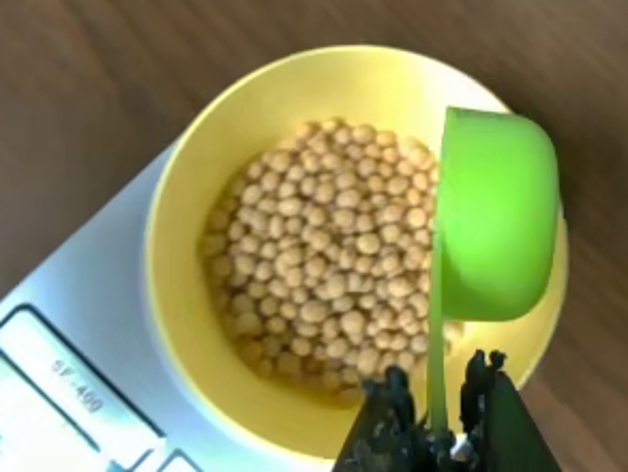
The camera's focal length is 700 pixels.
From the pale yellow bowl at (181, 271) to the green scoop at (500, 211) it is 4.6 in.
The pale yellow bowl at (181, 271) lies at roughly 8.2 in from the camera.
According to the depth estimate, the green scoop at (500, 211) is 4.6 in from the camera.
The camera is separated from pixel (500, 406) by 3.1 in.
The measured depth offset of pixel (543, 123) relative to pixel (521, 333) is 3.3 in.
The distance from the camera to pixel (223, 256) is 9.0 in.
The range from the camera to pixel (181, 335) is 7.8 in.
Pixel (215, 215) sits 9.0 in from the camera.
